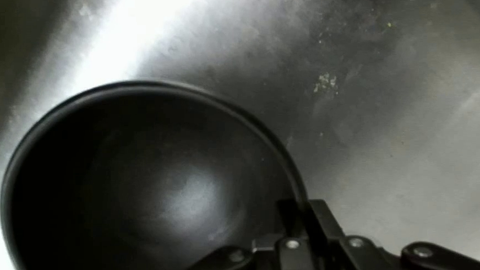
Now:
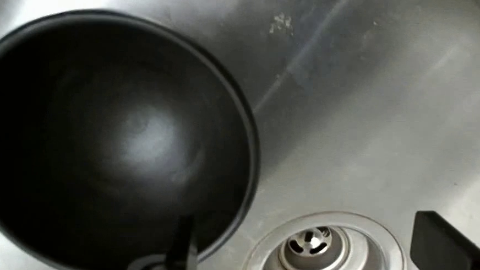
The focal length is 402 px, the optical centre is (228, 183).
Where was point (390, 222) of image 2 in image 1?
out of view
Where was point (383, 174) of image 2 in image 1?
[430, 232]
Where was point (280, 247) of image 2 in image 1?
out of view
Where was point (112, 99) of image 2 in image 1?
[152, 157]
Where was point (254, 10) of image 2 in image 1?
[298, 70]
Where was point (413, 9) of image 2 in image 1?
[463, 67]
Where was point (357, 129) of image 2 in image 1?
[403, 187]
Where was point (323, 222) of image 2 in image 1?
out of view
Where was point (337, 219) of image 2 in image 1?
out of view
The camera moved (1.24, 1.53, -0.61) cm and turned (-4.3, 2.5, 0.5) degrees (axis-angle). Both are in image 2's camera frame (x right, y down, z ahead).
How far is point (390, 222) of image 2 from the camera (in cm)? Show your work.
Same point in image 1: out of view, so can't triangulate
Depth ~ 26.5 cm
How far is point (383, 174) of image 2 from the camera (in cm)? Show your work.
Same point in image 1: (430, 232)
Lens distortion: small
With the camera's turn undone = (430, 232) rotated by (4.3, -2.5, -0.5) degrees = (408, 199)
Disparity in x = 408 - 383 = 25 px
Pixels from centre = 408 - 228 = 180 px
Depth = (focal length * move right - pixels from centre * move ahead) / disparity = (402 * 1.24 - 180 * (-0.61)) / 25 = (498.48 - (-109.8)) / 25 = 608.28 / 25 = 24.3 cm
